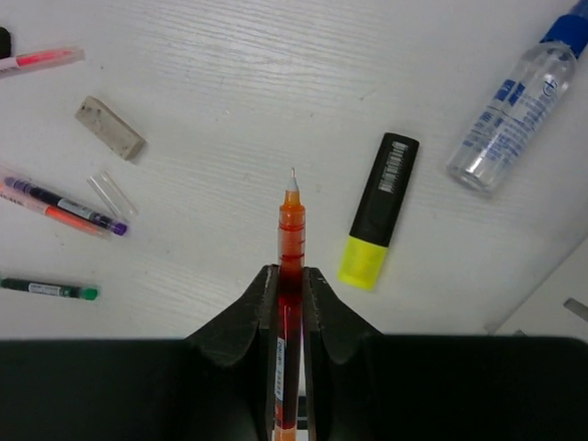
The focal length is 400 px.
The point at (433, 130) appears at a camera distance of 26.1 centimeters.
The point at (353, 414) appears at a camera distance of 4.5 centimeters.
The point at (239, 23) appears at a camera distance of 27.7 centimeters.
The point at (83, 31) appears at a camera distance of 30.0 centimeters.
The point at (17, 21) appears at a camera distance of 30.9 centimeters.
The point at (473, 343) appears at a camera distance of 3.3 centimeters.
